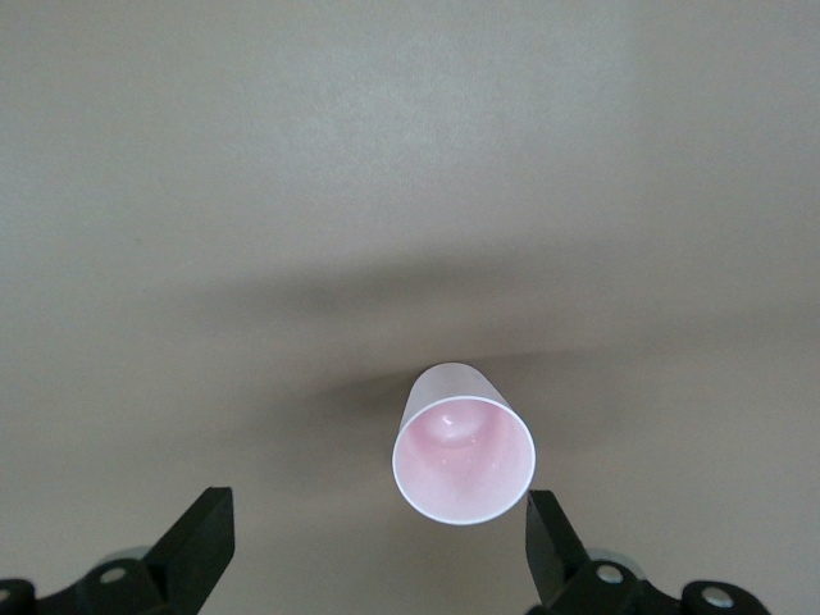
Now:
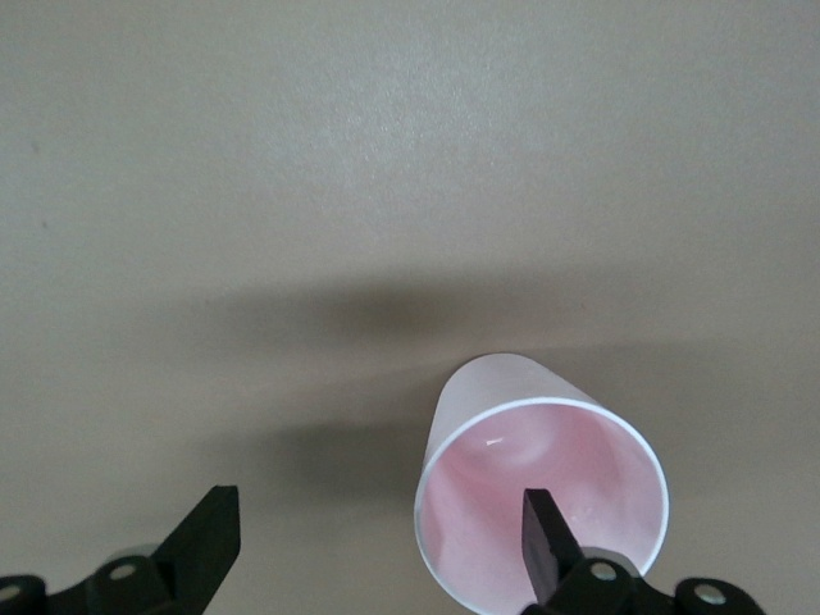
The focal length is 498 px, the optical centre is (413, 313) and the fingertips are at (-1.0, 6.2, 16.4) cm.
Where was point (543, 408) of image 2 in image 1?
[478, 402]
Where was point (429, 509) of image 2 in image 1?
[402, 462]
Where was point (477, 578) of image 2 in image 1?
[434, 501]
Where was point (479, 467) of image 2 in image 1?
[438, 438]
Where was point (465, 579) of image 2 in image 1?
[427, 501]
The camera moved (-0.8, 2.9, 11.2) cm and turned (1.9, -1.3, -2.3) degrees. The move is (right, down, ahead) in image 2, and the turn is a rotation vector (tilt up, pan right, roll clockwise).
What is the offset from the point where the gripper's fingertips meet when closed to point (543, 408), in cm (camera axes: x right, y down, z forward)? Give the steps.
In image 1: (478, 402)
Lens distortion: small
With the camera's turn undone = (478, 402) rotated by (-1.9, 1.3, 2.3) degrees = (486, 422)
Shift in x = 486 - 543 = -57 px
Pixels from centre = 486 - 413 = 73 px
Depth = (focal length * move right - pixels from centre * move ahead) / shift = (498 * (-0.8) - 73 * 11.2) / (-57) = (-398.4 - 817.6) / (-57) = -1216 / (-57) = 21.3 cm
Right of the camera = (x - centre x) * depth / focal length = (543 - 413) * 21.3 / 498 = 5.6 cm
Down from the camera = (y - centre y) * depth / focal length = (408 - 313) * 21.3 / 498 = 4.1 cm
Offset = (right, down, depth) - fingertips = (5.6, 4.1, 21.3) - (-1.0, 6.2, 16.4) = (6.6, -2.1, 4.9) cm
Is that point where the fingertips would close? no
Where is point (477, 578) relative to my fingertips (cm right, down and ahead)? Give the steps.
In image 1: (434, 501)
Lens distortion: small
With the camera's turn undone = (434, 501) rotated by (-1.9, 1.3, 2.3) degrees = (438, 521)
Shift in y = 521 - 578 = -57 px
Pixels from centre = 521 - 313 = 208 px
Depth = (focal length * move down - pixels from centre * move ahead) / shift = (498 * 2.9 - 208 * 11.2) / (-57) = (1444.2 - 2329.6) / (-57) = -885.4 / (-57) = 15.5 cm
Right of the camera = (x - centre x) * depth / focal length = (477 - 413) * 15.5 / 498 = 2.0 cm
Down from the camera = (y - centre y) * depth / focal length = (578 - 313) * 15.5 / 498 = 8.2 cm
Offset = (right, down, depth) - fingertips = (2.0, 8.2, 15.5) - (-1.0, 6.2, 16.4) = (3.0, 2.0, -0.9) cm
Is that point where the fingertips would close? no
